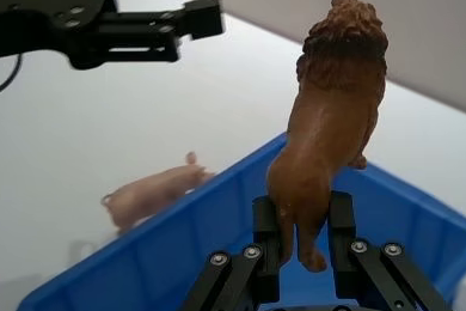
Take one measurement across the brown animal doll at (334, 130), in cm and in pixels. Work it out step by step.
Actual span: about 3.0 cm
Opposite edges: (289, 118), (368, 139)
Span in the image = sqrt((368 - 289)^2 + (139 - 118)^2) = 82 px
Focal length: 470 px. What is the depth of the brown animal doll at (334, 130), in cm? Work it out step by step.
Depth = focal length * actual span / span in the image = 470 * 3.0 / 82 = 17.2 cm
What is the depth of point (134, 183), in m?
0.386
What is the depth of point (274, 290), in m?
0.147
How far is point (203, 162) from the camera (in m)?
0.491
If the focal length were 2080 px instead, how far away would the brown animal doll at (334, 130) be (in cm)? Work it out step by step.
Depth = focal length * actual span / span in the image = 2080 * 3.0 / 82 = 76.1 cm
